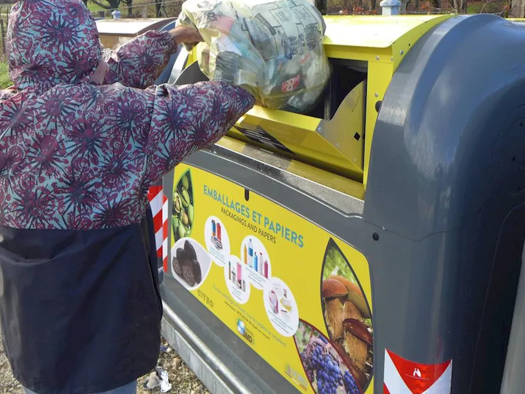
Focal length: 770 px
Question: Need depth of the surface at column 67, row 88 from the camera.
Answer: Around 2.11 m.

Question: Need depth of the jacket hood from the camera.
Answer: Around 2.11 m.

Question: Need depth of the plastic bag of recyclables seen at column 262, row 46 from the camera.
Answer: Around 2.26 m.

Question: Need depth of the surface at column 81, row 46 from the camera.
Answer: Around 2.14 m.

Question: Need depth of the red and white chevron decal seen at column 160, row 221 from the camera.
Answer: Around 3.43 m.

